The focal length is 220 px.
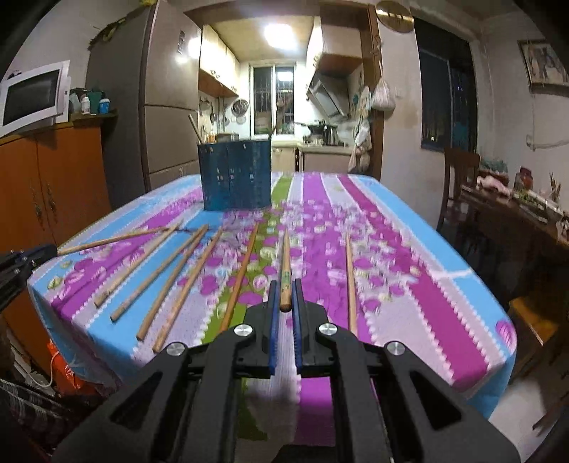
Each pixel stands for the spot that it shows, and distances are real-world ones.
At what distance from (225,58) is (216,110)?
989 millimetres

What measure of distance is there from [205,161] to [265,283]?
0.293m

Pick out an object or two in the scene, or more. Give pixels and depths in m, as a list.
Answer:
- wooden chair (456, 184): 1.460 m
- holder (237, 175): 0.402 m

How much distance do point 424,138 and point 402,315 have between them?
182.2 centimetres

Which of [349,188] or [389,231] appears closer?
[389,231]

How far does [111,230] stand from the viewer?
36.0cm

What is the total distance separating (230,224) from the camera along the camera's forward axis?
0.376 metres

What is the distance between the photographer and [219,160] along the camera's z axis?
0.391 metres

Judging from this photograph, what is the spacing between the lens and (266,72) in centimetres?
299.1

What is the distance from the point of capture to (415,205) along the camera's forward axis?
161.5 centimetres

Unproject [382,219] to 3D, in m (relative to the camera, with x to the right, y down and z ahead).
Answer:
(0.189, -0.032, 0.399)

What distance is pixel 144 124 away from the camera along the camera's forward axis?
0.780 meters

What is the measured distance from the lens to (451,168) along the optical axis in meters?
1.436

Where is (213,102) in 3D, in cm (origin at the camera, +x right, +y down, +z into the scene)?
(-114.5, -208.4, 283.1)

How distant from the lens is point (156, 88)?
77.1 centimetres

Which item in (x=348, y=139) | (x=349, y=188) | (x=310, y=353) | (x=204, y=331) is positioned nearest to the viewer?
(x=310, y=353)

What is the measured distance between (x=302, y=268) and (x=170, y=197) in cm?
48.1

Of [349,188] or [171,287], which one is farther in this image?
[349,188]
